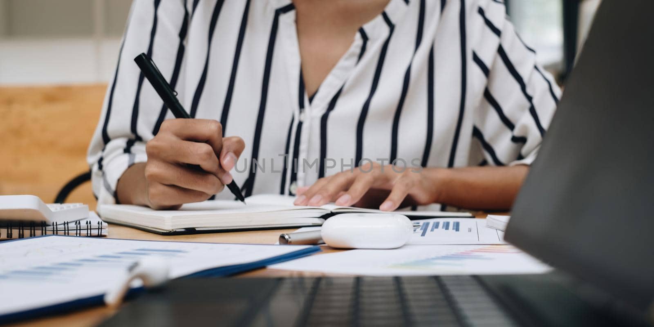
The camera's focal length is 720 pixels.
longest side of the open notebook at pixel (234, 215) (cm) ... 30
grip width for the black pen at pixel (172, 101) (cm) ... 1
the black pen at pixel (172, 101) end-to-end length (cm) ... 16
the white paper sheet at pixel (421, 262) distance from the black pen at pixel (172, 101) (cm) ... 31
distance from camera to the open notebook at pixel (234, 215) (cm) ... 57
